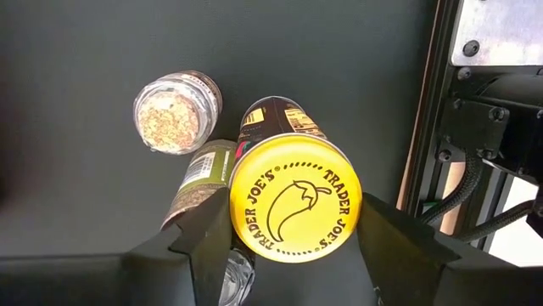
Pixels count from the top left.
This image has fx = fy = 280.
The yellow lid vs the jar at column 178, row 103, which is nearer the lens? yellow lid
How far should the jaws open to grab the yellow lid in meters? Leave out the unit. 0.046
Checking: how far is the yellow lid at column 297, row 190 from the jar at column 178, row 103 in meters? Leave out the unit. 0.075
